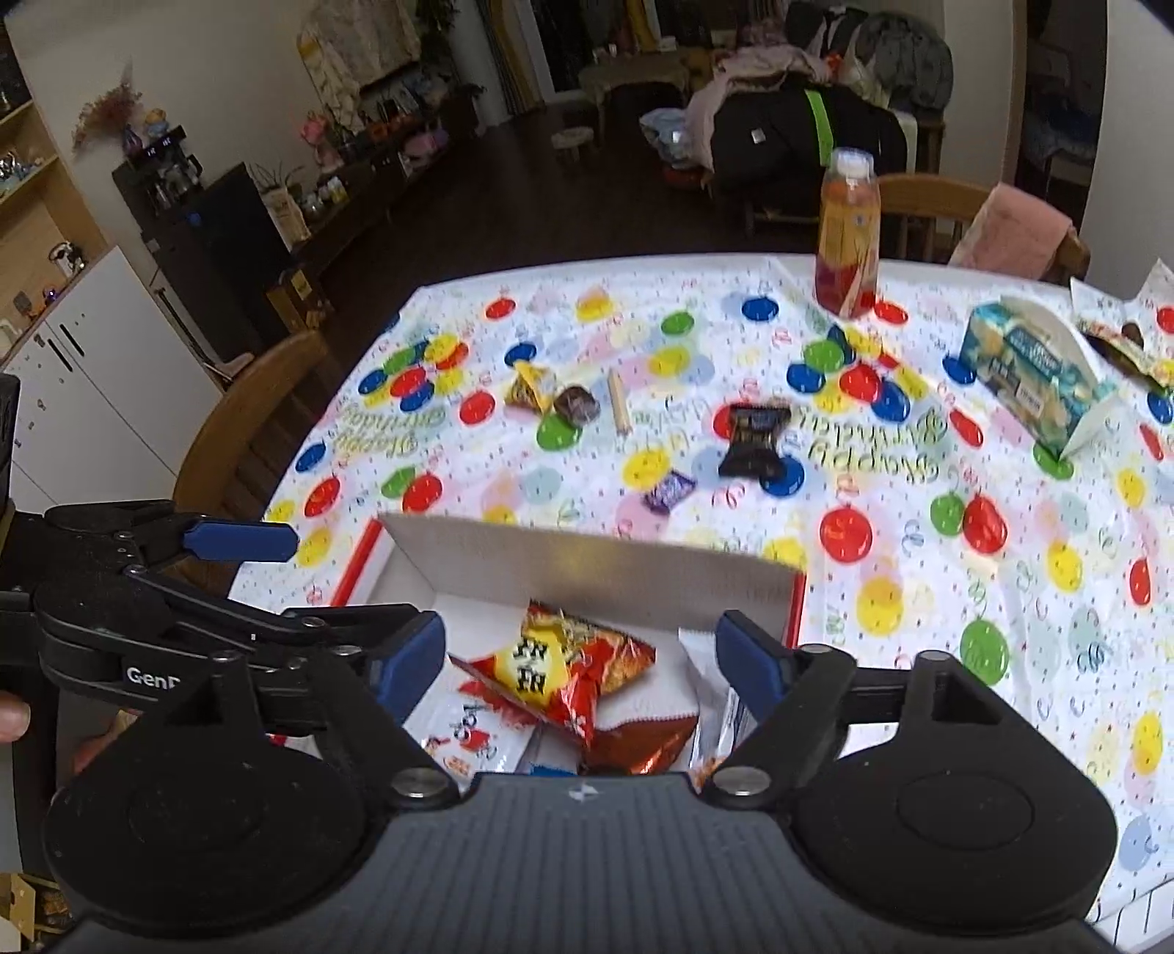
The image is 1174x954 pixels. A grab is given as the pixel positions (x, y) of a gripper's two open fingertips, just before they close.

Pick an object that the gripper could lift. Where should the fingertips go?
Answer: [[719, 440], [792, 445]]

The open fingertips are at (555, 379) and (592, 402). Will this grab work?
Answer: No

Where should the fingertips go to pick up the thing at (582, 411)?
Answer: [[555, 425], [598, 395]]

